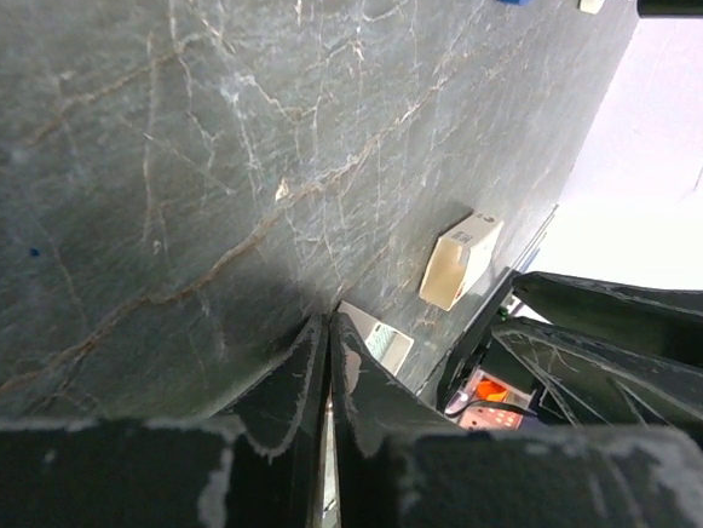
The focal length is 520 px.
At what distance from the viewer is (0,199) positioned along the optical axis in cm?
5.5

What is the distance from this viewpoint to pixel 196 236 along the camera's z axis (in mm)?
86

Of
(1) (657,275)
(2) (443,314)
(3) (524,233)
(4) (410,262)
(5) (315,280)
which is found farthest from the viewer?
(1) (657,275)

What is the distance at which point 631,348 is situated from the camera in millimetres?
178

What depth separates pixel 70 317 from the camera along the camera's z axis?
0.232ft

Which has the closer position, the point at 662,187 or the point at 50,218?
the point at 50,218

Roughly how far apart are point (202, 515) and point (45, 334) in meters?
0.050

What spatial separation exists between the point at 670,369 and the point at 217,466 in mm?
156

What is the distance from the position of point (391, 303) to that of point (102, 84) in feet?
0.527

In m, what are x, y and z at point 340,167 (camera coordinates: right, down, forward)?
(-0.003, -0.022, 0.120)

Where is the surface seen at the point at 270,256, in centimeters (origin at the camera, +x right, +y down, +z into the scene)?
(-1.7, -0.2, 11.1)

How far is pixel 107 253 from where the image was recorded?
0.071m

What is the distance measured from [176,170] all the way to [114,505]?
54 mm

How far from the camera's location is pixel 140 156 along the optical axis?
0.069 m

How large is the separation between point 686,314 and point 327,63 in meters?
0.133

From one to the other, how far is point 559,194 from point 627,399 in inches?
21.98

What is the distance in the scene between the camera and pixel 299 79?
0.301 ft

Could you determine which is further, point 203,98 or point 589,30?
point 589,30

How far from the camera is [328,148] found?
112mm

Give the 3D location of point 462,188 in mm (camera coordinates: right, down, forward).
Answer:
(47, -33, 226)

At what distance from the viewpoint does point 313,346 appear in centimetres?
11.3

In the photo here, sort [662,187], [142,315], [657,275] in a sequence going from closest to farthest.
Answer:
[142,315], [662,187], [657,275]

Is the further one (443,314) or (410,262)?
(443,314)
